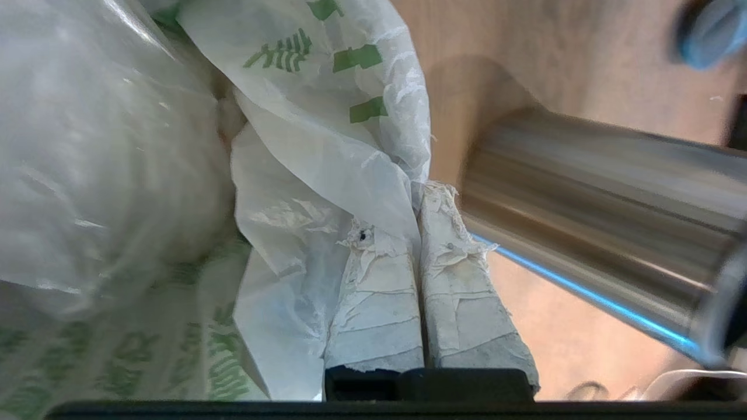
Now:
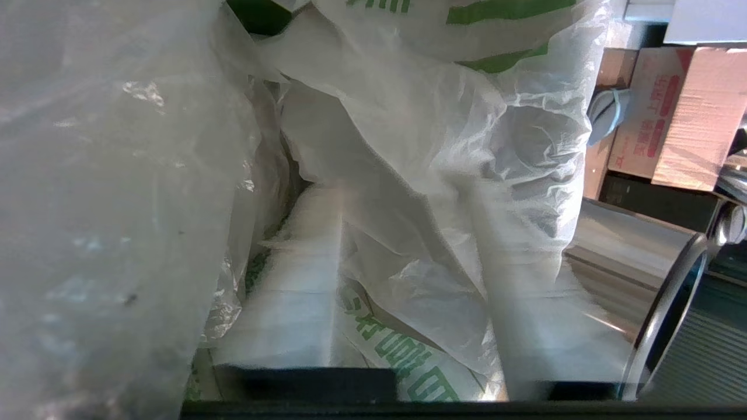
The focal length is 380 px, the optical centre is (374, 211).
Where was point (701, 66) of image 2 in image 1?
out of view
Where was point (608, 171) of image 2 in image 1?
[736, 96]
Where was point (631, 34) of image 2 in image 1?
out of view
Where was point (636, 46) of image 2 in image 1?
out of view
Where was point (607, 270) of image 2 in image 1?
[679, 218]
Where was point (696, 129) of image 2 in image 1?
out of view
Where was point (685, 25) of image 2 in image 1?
out of view
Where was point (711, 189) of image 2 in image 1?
out of view
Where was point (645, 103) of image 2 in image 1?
out of view
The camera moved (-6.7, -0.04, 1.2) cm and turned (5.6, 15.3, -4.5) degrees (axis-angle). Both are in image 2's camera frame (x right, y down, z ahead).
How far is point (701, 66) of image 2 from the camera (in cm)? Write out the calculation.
Match in image 1: out of view, so can't triangulate
Estimated depth ≈ 75.7 cm
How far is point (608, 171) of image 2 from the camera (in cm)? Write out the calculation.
Match in image 1: (736, 96)
Lens distortion: small
With the camera's turn undone = (736, 96) rotated by (-5.6, -15.3, 4.5) degrees = (579, 172)
Parallax in x = 579 − 608 = -29 px
Pixels from centre = 579 − 374 = 205 px
Depth = (focal length × move right − pixels from centre × move ahead) ÷ parallax = (380 × (-6.7) − 205 × 1.2) ÷ (-29) = (-2546 − 246) ÷ (-29) = -2792 ÷ (-29) = 96.3 cm
